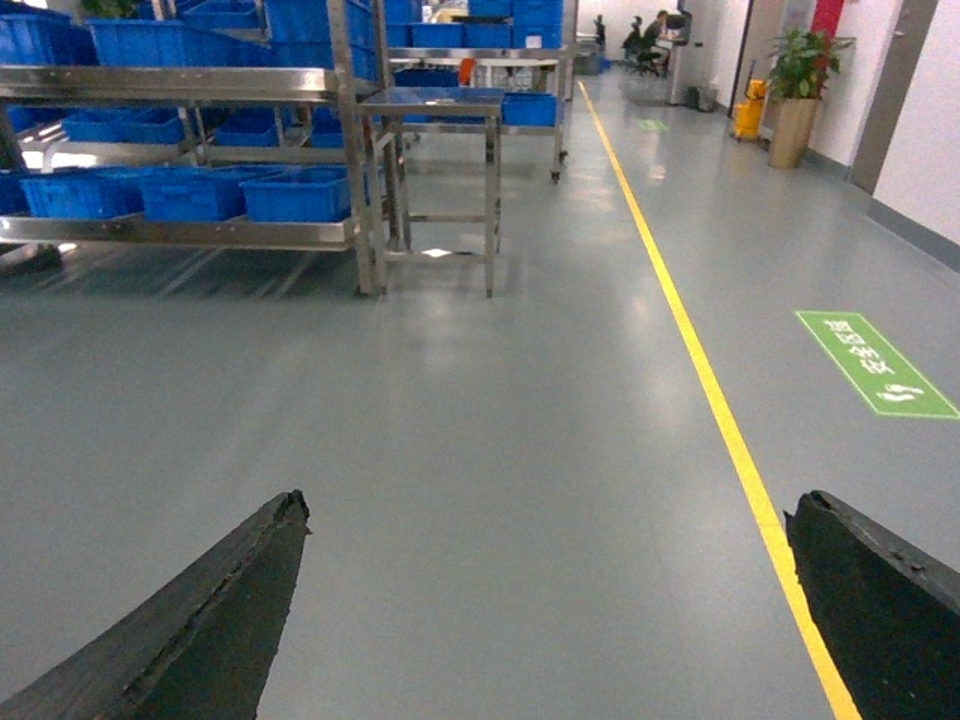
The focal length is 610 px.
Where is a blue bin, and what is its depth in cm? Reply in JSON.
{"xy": [311, 194], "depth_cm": 229.1}
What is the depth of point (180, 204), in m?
2.394
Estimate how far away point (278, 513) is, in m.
0.090
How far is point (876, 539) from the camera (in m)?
0.087
